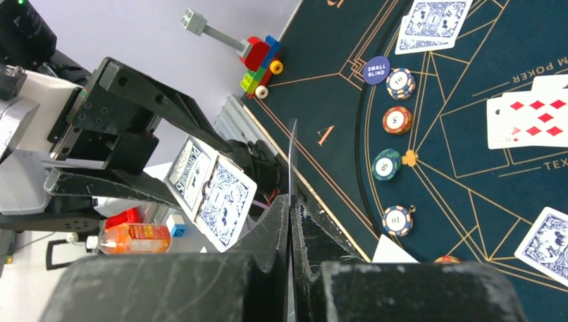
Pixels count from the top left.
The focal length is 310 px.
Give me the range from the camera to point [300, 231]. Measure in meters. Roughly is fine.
0.10 meters
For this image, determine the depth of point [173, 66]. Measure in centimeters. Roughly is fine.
71 centimeters
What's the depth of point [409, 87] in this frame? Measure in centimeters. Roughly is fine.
44 centimeters
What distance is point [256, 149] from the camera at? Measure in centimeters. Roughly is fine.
68 centimeters
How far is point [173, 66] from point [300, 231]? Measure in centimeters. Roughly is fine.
70 centimeters
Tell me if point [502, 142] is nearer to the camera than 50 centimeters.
yes
